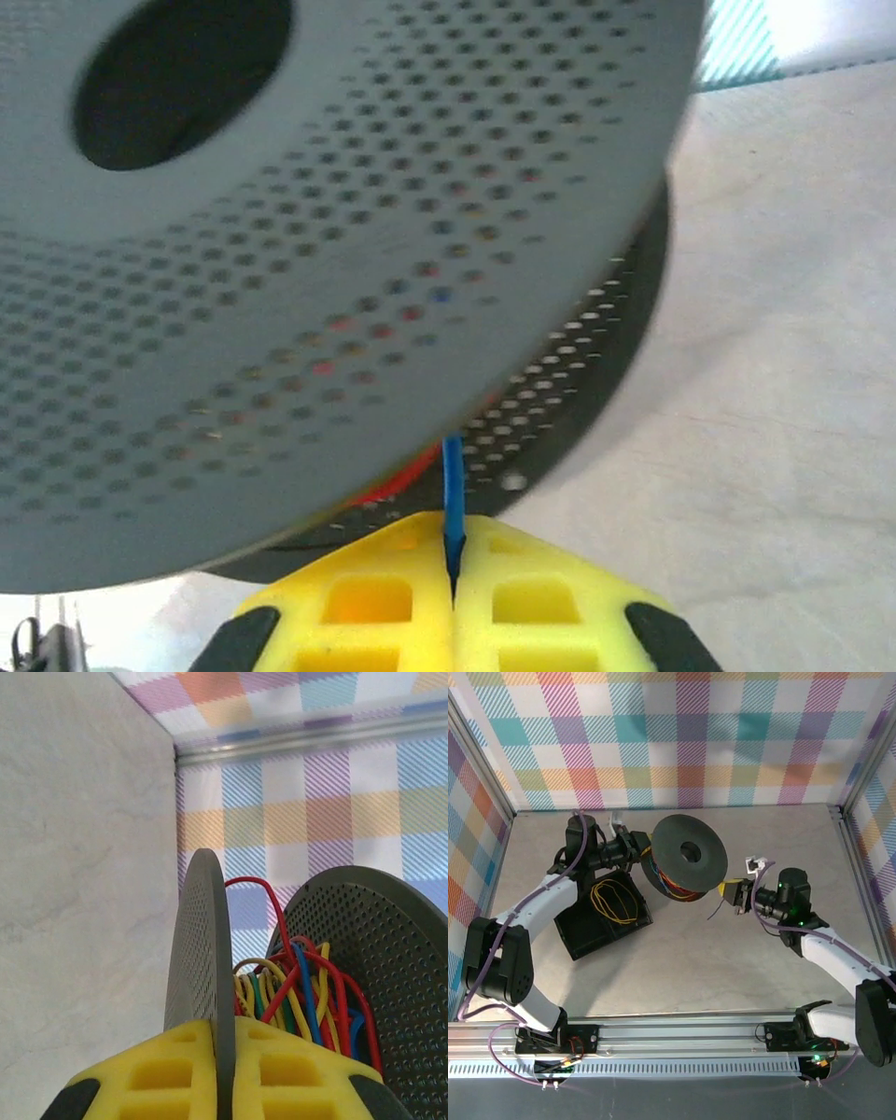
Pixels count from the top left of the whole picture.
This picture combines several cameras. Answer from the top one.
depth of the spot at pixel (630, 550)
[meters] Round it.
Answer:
around 0.27 m
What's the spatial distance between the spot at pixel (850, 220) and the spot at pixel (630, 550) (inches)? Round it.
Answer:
around 9 in
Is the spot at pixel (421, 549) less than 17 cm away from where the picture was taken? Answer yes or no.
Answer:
yes
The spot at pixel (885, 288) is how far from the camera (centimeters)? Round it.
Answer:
around 29 cm
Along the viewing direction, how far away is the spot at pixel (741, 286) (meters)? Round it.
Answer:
around 0.34 m
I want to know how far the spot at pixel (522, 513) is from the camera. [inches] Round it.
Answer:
around 13 in
